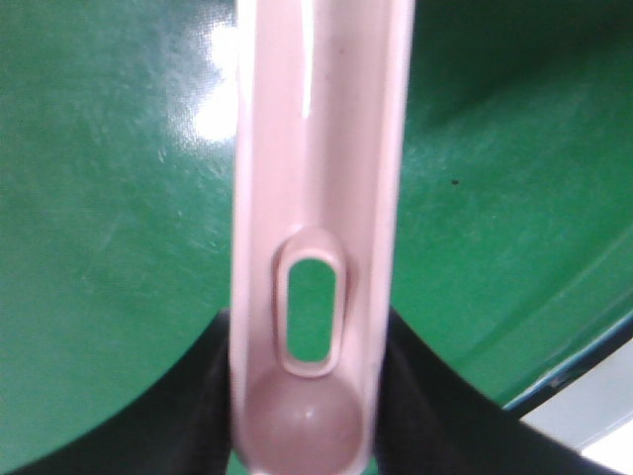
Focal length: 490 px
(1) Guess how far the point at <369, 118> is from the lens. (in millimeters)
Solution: 103 mm
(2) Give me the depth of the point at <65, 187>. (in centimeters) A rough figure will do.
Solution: 23 cm
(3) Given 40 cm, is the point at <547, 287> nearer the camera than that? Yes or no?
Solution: Yes
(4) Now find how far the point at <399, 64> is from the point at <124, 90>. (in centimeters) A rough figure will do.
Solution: 14 cm
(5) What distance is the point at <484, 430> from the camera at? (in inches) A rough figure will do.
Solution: 3 in
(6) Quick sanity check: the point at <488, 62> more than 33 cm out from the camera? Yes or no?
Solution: No
